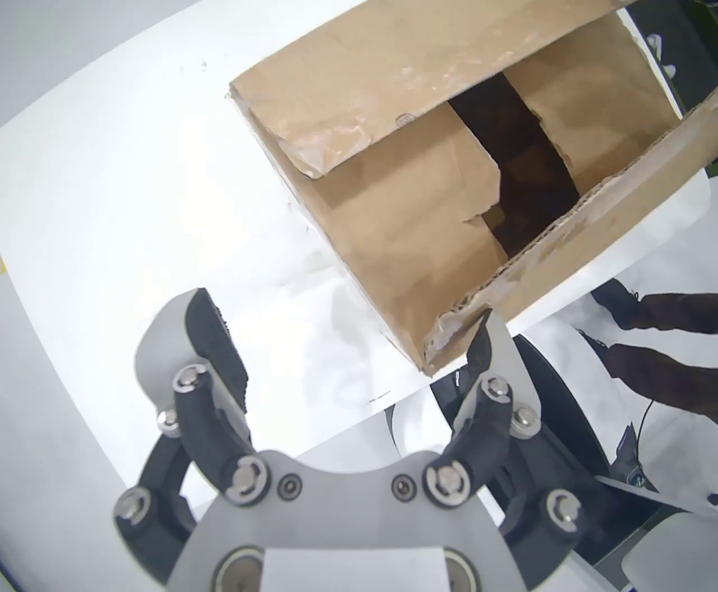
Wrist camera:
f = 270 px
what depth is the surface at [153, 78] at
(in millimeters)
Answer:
~319 millimeters
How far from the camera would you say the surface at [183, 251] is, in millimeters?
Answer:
~331 millimeters
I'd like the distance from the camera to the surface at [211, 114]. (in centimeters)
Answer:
~32.6 centimeters
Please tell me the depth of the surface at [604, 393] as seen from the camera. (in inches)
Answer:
~26.2 inches
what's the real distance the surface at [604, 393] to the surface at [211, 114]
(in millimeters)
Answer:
~1036 millimeters
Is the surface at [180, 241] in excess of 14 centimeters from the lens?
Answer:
Yes
